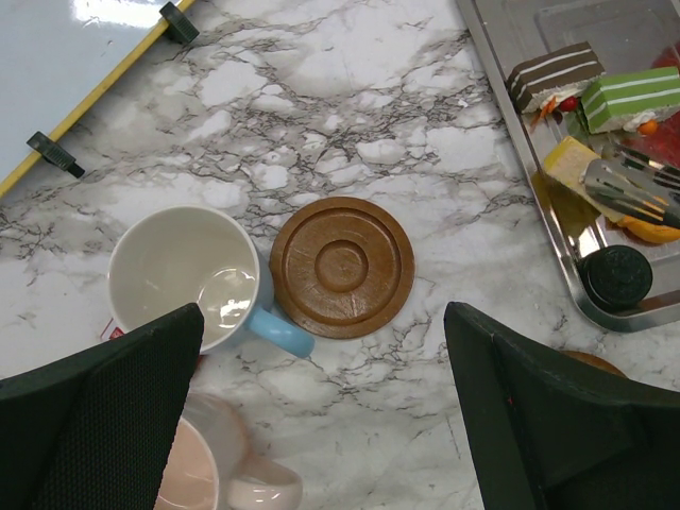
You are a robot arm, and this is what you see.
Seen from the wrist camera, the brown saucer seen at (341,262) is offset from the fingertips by 0.7 cm right.
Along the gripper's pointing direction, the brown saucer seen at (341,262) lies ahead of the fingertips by 12.2 cm.
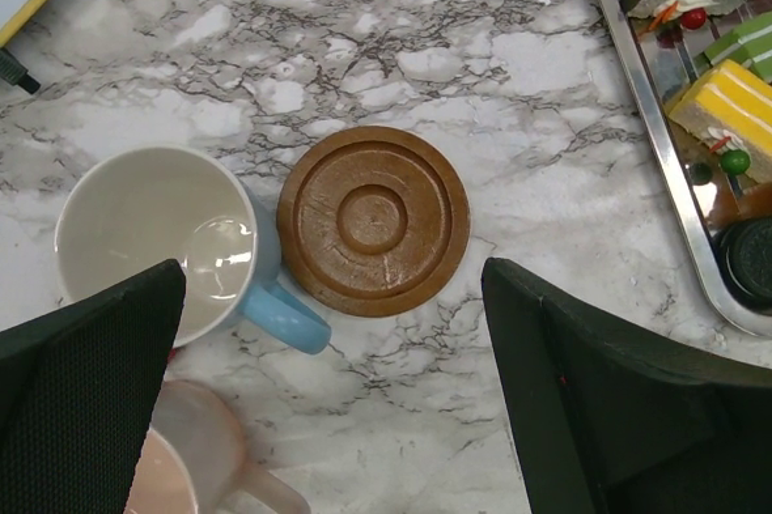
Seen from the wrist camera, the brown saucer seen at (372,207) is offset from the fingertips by 1.6 cm right.
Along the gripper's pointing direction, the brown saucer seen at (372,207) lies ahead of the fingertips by 10.8 cm.
